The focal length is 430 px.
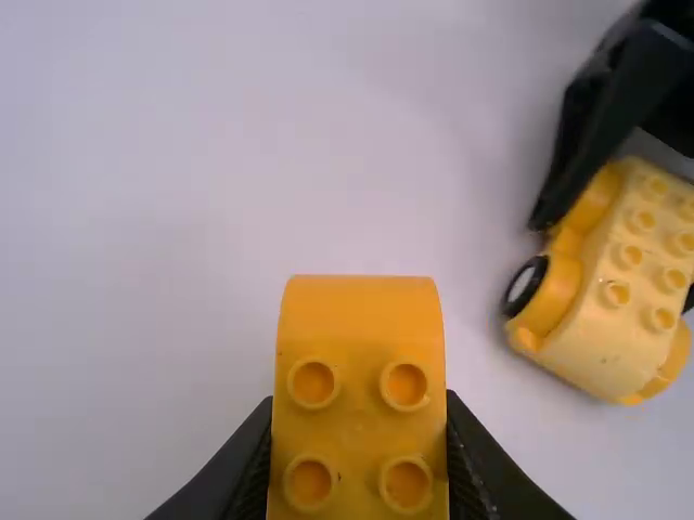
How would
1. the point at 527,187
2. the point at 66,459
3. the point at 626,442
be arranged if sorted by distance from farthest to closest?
the point at 527,187
the point at 626,442
the point at 66,459

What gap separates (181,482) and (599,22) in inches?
12.08

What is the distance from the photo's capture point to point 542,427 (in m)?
0.16

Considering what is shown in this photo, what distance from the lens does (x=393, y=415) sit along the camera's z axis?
0.249 feet

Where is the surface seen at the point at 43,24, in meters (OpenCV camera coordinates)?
(-0.149, -0.114, 0.200)

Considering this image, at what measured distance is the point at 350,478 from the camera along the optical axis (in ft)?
0.24

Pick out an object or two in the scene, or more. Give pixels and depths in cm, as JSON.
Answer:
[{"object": "block", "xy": [360, 359], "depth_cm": 7.9}]

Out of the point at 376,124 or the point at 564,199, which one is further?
the point at 376,124

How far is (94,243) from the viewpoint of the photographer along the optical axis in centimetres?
16.9

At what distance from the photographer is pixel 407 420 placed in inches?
2.98

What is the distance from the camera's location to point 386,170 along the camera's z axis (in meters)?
0.19

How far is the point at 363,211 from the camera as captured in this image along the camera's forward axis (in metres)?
0.18

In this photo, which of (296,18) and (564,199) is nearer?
(564,199)

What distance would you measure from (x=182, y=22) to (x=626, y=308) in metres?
0.23

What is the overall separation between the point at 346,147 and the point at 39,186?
0.428 ft

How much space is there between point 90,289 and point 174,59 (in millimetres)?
116

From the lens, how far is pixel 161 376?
155 millimetres

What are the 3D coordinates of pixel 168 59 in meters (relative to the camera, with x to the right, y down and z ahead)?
(-0.090, -0.098, 0.201)
